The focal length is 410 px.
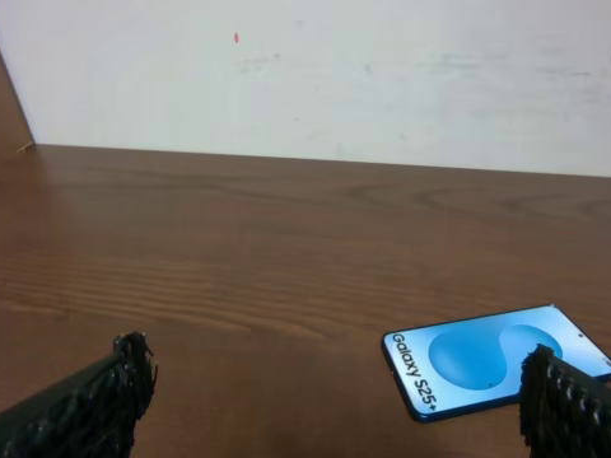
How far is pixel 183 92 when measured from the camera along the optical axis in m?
0.601

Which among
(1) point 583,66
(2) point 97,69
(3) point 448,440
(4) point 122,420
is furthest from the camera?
(2) point 97,69

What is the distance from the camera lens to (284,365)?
300 mm

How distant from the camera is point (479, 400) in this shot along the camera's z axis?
26.0 centimetres

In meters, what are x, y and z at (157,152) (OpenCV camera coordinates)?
(-0.228, -0.119, 0.655)

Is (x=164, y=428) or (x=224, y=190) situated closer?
(x=164, y=428)

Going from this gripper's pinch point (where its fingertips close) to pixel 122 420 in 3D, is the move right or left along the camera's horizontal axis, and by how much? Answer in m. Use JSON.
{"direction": "left", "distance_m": 0.047}

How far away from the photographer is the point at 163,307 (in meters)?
0.356

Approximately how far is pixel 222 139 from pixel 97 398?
578 mm

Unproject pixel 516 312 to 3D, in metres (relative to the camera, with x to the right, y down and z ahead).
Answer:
(0.173, 0.069, 0.328)

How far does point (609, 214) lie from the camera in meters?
0.473

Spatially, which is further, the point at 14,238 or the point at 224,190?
the point at 224,190

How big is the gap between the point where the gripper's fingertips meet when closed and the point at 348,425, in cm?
18.8

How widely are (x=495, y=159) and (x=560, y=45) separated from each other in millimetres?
164

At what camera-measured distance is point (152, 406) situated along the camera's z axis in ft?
0.903

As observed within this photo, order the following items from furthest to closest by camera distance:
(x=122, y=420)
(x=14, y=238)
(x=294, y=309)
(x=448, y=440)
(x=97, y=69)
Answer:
(x=97, y=69) > (x=14, y=238) > (x=294, y=309) > (x=448, y=440) > (x=122, y=420)

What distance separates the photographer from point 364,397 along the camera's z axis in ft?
0.902

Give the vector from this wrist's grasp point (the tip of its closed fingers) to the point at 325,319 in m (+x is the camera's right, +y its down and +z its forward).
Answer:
(0.011, 0.040, 0.243)

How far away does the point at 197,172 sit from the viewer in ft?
1.930

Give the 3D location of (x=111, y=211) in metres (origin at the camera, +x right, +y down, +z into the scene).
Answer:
(-0.225, -0.020, 0.497)

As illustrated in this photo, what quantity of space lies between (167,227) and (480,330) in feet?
1.103

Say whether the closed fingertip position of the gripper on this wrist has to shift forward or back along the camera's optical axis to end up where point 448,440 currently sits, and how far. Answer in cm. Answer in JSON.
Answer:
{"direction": "forward", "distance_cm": 15.1}

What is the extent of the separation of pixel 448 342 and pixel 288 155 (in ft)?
1.323

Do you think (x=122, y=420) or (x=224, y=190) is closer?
(x=122, y=420)

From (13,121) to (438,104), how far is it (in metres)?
0.632

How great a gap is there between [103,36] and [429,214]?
496mm

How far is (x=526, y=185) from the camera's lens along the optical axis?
539 millimetres
